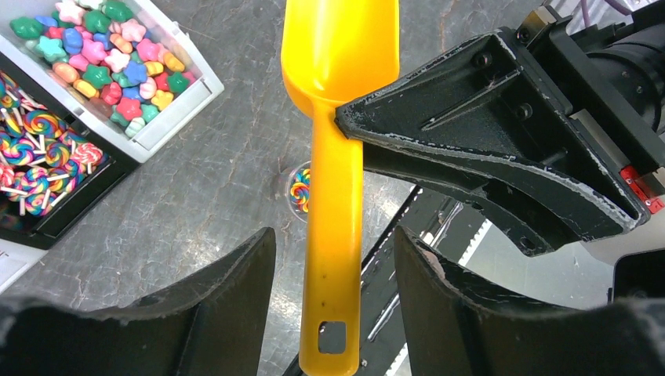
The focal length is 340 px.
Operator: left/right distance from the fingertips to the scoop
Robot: 0.4 cm to the right.
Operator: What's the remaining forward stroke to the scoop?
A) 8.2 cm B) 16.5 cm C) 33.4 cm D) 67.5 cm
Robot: A
